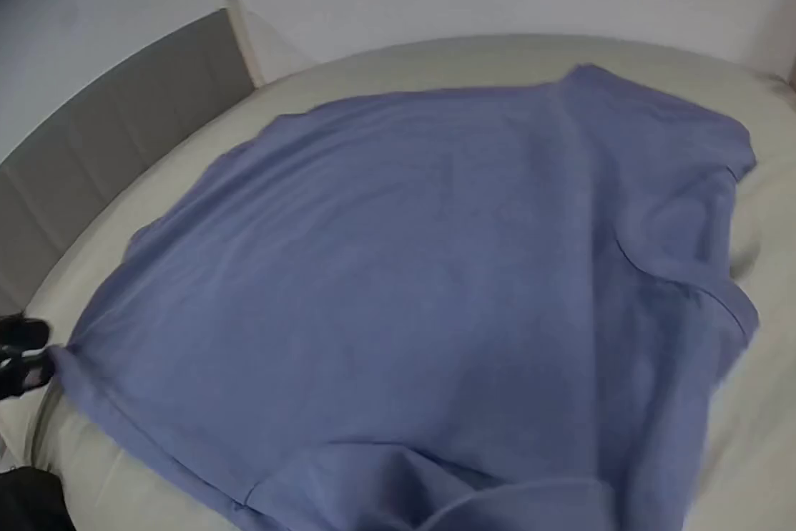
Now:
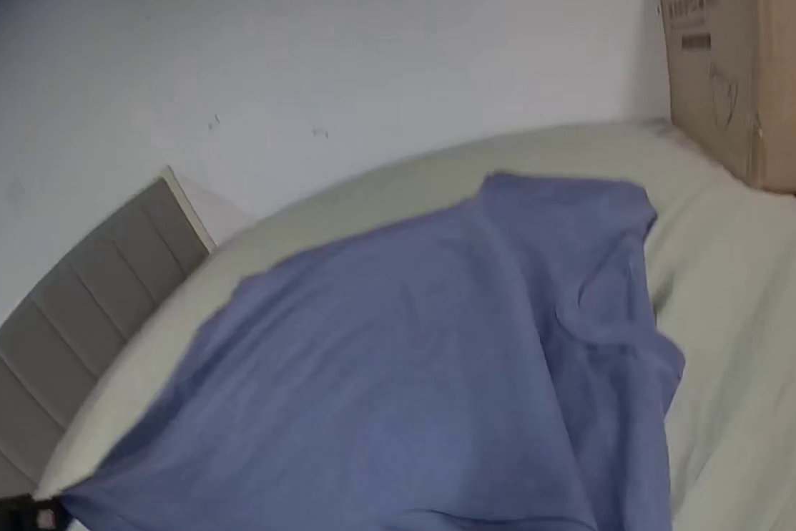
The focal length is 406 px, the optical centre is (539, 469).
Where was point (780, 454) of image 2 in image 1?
out of view
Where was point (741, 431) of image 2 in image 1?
[792, 439]
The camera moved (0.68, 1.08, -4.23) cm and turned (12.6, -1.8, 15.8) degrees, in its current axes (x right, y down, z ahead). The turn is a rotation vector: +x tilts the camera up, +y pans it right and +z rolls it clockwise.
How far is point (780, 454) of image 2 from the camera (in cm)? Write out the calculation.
Same point in image 1: out of view, so can't triangulate
Depth by eye ≈ 19.0 cm
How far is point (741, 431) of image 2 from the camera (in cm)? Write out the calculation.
Same point in image 1: (792, 439)
Lens distortion: too large to triangulate
Depth by eye ≈ 20.2 cm
